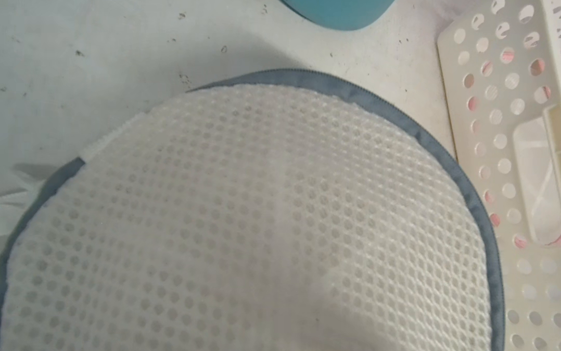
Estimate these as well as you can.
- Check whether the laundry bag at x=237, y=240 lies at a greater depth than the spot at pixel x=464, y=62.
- no
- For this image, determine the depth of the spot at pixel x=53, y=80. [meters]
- 0.159m
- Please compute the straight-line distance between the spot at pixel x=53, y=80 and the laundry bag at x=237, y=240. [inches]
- 4.0in
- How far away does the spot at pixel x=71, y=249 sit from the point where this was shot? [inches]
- 4.4in
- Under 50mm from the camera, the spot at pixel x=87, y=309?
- no
